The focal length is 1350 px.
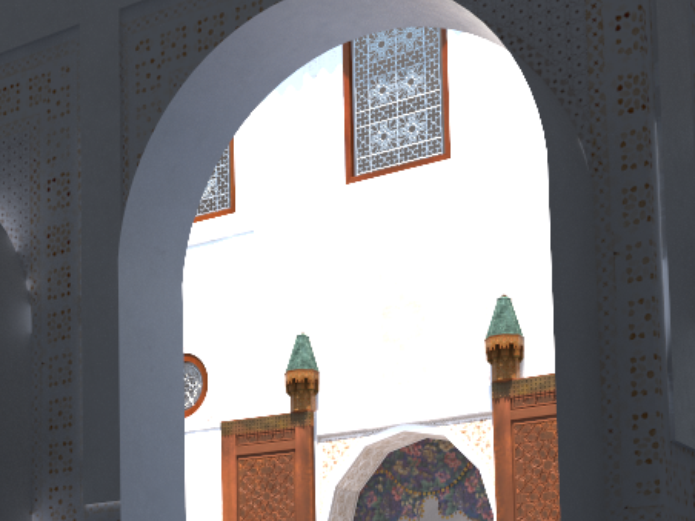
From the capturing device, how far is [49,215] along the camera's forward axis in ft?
7.40

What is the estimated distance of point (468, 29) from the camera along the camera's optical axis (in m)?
1.90

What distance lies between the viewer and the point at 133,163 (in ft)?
7.17

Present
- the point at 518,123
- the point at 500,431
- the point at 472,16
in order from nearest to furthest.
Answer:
the point at 472,16
the point at 500,431
the point at 518,123

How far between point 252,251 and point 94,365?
5812mm

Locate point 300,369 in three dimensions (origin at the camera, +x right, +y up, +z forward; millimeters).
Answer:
(-254, -586, 7402)

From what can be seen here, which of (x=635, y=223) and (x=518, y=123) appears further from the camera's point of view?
(x=518, y=123)

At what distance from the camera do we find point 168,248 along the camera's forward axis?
2.05 meters

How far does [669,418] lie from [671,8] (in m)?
0.56

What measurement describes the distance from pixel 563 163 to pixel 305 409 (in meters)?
5.78

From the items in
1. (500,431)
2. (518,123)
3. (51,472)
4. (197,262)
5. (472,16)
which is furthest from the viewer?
(197,262)

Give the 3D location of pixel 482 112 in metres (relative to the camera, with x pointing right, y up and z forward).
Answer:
(0.69, 0.73, 7.36)

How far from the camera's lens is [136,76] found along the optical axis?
222cm

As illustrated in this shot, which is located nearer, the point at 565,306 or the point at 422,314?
the point at 565,306

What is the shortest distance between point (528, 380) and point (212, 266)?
2203 millimetres

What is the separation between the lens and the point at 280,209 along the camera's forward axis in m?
7.90

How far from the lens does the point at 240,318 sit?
25.8 feet

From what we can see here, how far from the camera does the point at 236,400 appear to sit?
25.4 feet

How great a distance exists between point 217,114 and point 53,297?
42cm

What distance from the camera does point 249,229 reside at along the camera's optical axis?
26.1 ft

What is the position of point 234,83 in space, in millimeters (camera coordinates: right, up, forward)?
(-161, 243, 2022)

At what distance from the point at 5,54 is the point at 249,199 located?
18.5 ft

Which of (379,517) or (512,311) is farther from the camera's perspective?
(379,517)
